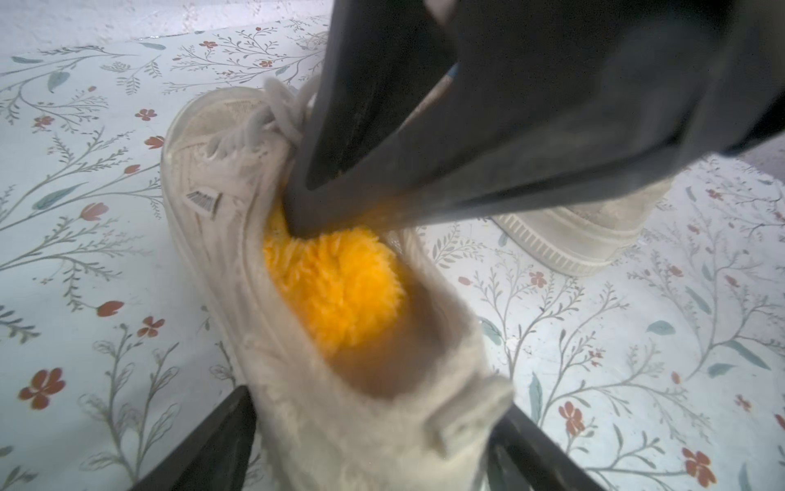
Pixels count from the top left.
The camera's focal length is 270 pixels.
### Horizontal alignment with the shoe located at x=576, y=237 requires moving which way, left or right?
right

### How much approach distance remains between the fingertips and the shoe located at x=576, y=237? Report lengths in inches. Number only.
4.3

